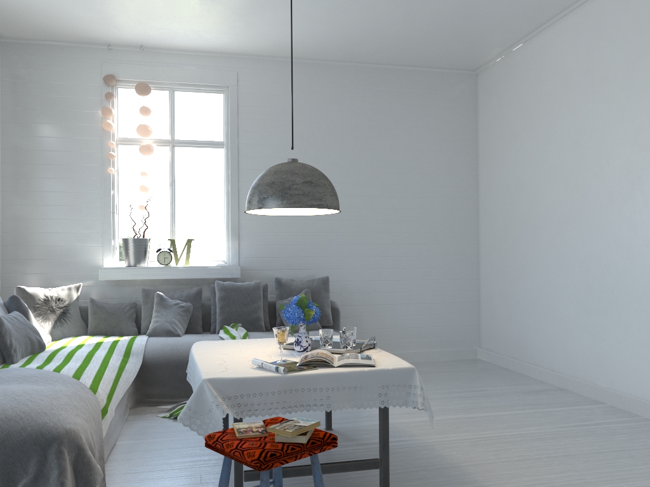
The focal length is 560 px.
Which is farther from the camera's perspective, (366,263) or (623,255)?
(366,263)

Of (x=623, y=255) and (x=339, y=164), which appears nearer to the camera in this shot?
(x=623, y=255)

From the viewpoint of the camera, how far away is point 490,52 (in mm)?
6562

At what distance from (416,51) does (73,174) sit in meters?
4.09

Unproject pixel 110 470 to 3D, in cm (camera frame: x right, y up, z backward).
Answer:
(-132, -134, -347)

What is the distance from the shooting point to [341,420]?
4.51 meters

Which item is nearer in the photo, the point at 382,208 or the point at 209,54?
the point at 209,54

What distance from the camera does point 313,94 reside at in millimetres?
6761

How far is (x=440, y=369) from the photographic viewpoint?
6.51 metres

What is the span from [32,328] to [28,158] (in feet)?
7.82

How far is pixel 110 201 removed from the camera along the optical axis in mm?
6228

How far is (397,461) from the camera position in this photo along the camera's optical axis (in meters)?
3.59

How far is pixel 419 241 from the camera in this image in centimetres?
705

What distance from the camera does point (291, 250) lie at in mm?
6683

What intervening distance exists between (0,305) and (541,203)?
203 inches

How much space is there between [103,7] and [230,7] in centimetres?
119

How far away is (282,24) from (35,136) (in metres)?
2.91

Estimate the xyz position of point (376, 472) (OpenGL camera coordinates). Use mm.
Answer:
(309, -1325, -3402)

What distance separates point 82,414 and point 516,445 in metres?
2.80

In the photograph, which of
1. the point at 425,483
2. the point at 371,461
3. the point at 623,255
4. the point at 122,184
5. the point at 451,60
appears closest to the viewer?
the point at 371,461

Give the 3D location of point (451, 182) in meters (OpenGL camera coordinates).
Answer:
(1.61, 0.91, -7.15)

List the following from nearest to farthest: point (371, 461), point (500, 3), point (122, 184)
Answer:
point (371, 461), point (500, 3), point (122, 184)

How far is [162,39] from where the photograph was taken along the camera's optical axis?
6079 mm
